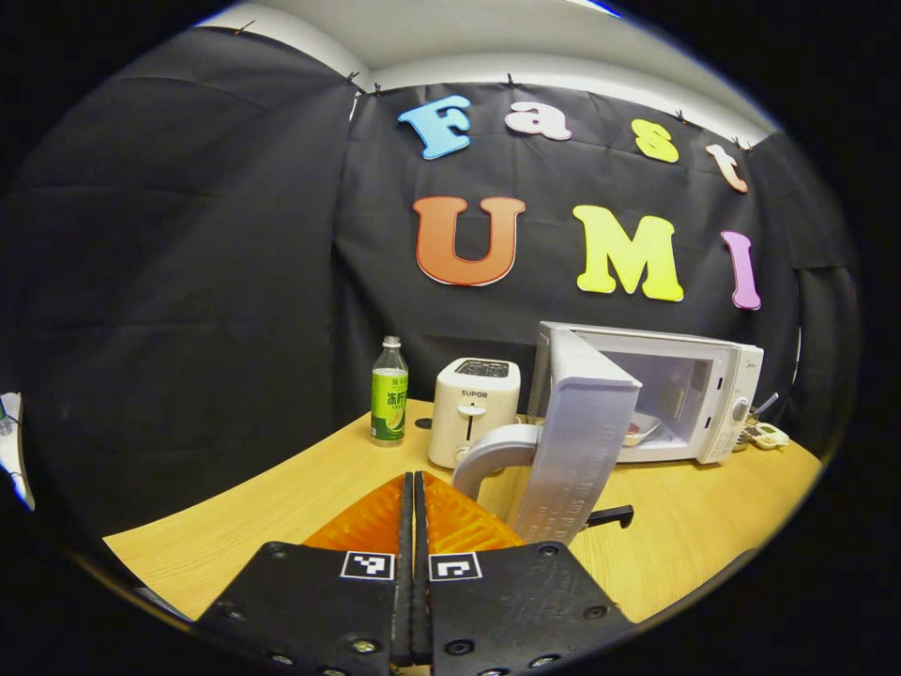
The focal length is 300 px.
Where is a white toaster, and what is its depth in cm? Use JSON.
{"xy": [478, 383], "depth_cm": 39.5}
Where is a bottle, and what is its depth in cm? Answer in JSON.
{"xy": [390, 372], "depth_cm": 46.2}
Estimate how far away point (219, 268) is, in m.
0.547
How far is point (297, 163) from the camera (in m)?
0.640
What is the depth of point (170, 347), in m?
0.476
